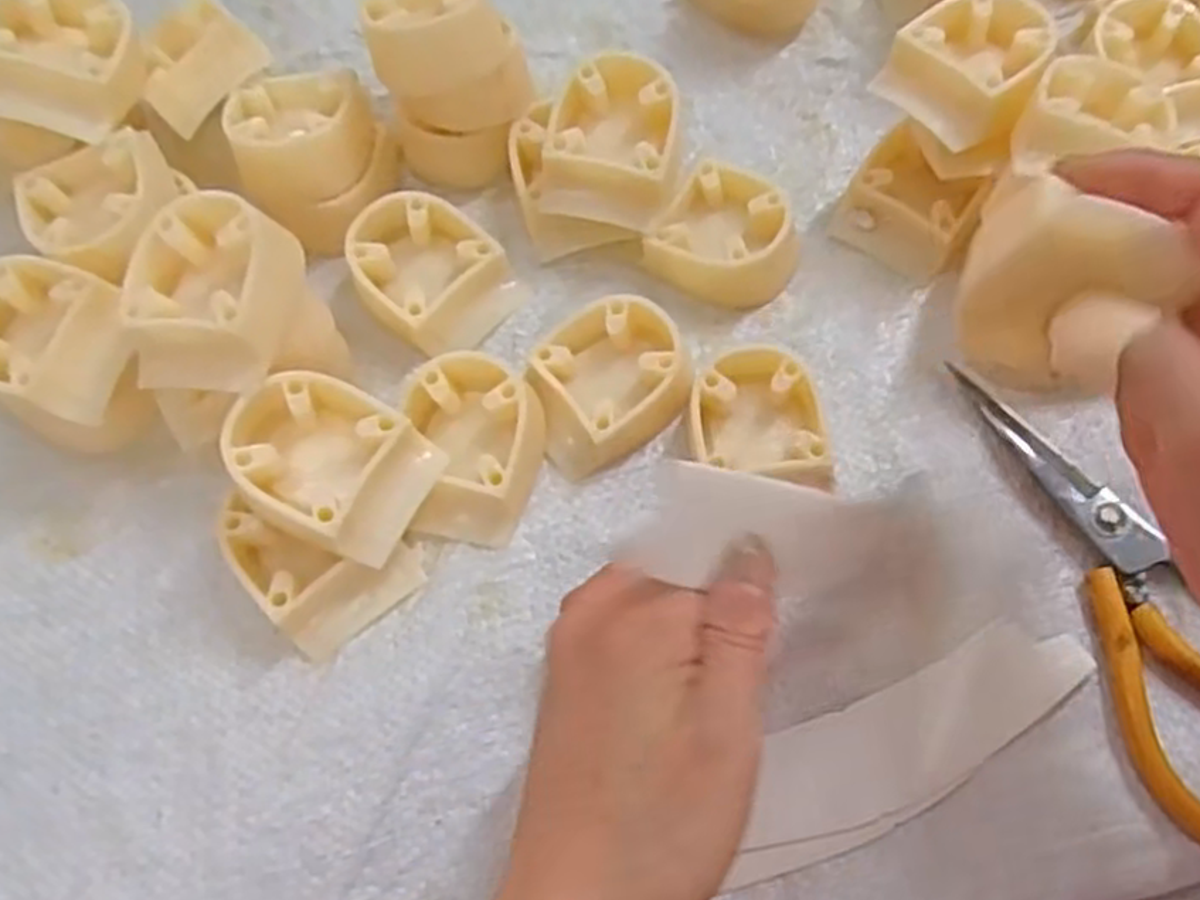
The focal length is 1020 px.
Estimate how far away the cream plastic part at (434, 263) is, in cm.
37.3
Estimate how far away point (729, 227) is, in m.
0.37
